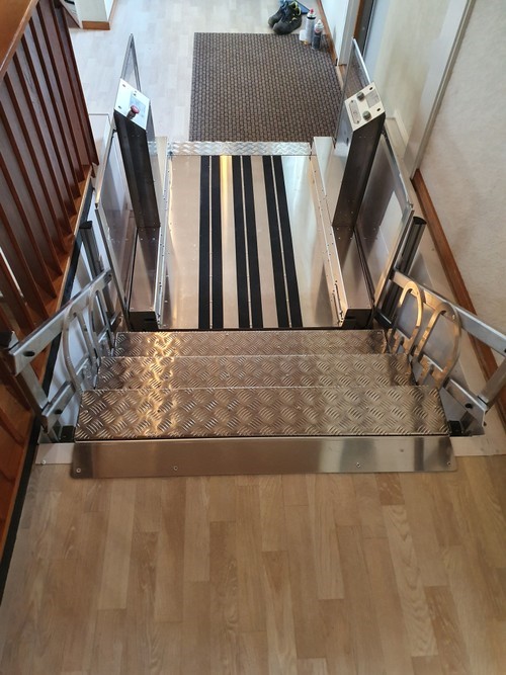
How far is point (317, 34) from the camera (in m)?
5.957
